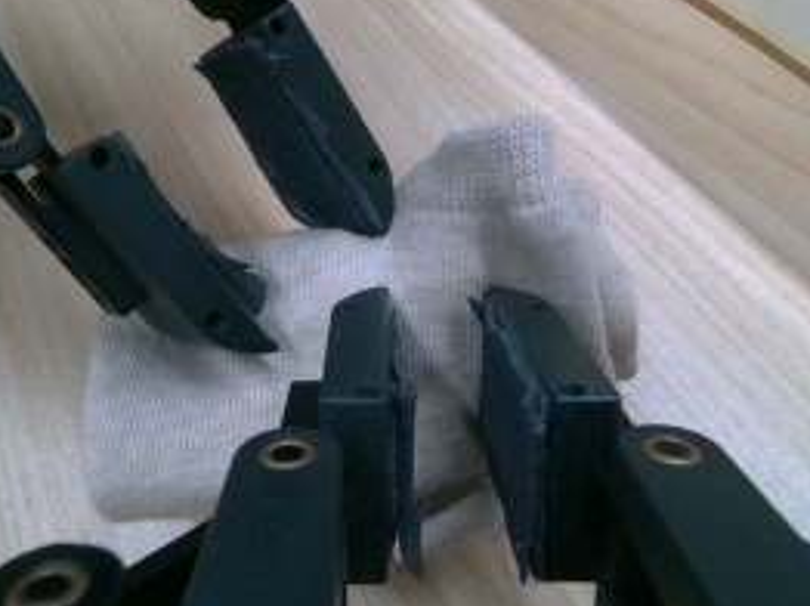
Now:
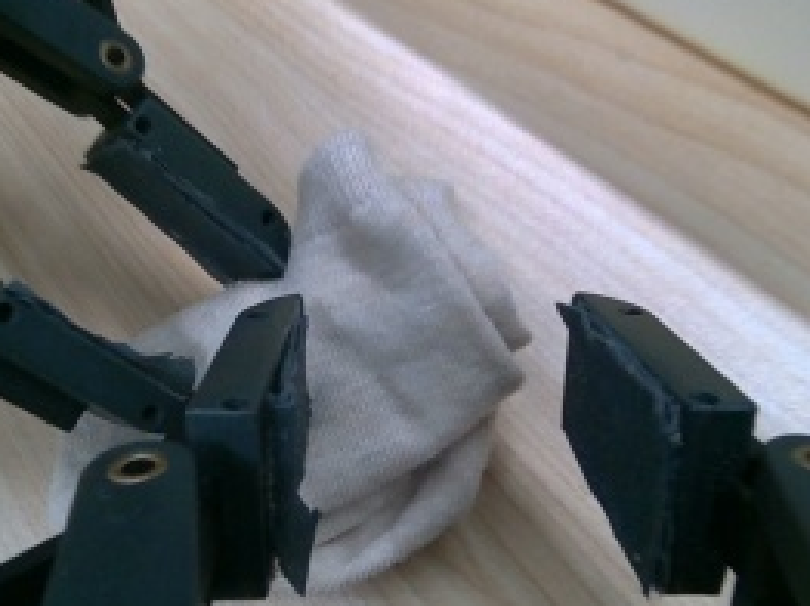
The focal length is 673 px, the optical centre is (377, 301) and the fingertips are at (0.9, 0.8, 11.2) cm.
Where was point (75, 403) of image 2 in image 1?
[139, 287]
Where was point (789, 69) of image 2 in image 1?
out of view
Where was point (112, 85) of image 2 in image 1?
out of view
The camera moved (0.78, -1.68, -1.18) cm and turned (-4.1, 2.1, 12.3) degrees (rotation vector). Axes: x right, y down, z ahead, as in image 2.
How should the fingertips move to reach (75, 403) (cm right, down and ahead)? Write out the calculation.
Match in image 1: (139, 287)
Lens distortion: small
Without the rotation = (139, 287) rotated by (4.1, -2.1, -12.3) degrees = (108, 293)
Parallax in y = 293 - 403 = -110 px
Pixels from centre = 293 - 301 = -8 px
Depth = (focal length * move down - pixels from centre * move ahead) / parallax = (673 * (-1.68) - (-8) * (-1.18)) / (-110) = (-1130.64 - 9.44) / (-110) = -1140.08 / (-110) = 10.4 cm
Right of the camera = (x - centre x) * depth / focal length = (75 - 377) * 10.4 / 673 = -4.7 cm
Down from the camera = (y - centre y) * depth / focal length = (403 - 301) * 10.4 / 673 = 1.6 cm
From the fingertips = (right, down, depth) - fingertips = (-4.7, 1.6, 10.4) - (0.9, 0.8, 11.2) = (-5.6, 0.8, -0.8) cm
Would the fingertips close on that exact spot? no
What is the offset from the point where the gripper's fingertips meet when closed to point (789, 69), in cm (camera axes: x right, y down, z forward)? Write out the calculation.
Match in image 1: out of view, so can't triangulate
Depth by eye ≈ 14.4 cm
Right of the camera = (x - centre x) * depth / focal length = (789 - 377) * 14.4 / 673 = 8.8 cm
Down from the camera = (y - centre y) * depth / focal length = (69 - 301) * 14.4 / 673 = -5.0 cm
From the fingertips = (right, down, depth) - fingertips = (8.8, -5.0, 14.4) - (0.9, 0.8, 11.2) = (7.9, -5.8, 3.2) cm
Would the fingertips close on that exact spot? no
